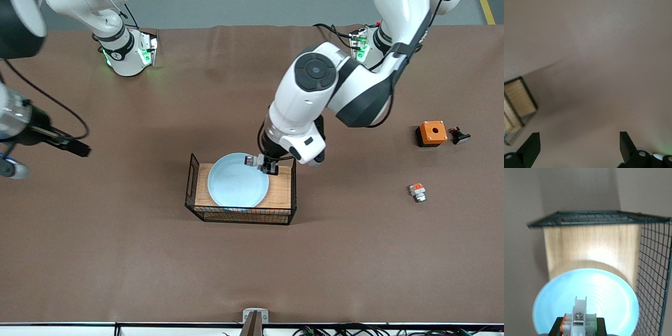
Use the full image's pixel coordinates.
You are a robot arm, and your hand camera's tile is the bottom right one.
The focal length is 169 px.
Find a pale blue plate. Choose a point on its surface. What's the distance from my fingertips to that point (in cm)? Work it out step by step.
Where the fingertips would meet: pixel (580, 333), depth ≈ 16.4 cm
Pale blue plate: pixel (590, 291), depth ≈ 29.4 cm
Ahead = object depth - fingertip depth = 29.4 - 16.4 = 13.0 cm
Right of the fingertips ≈ 0.9 cm
Down from the fingertips ≈ -2.3 cm
Distance = sqrt(ahead^2 + right^2 + down^2) = sqrt(13.0^2 + 0.9^2 + (-2.3)^2) = 13.2 cm
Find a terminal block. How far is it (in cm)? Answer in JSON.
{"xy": [580, 333], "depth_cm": 13.0}
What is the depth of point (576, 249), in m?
0.273
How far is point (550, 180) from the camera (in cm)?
37.7
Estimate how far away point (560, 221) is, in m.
0.221
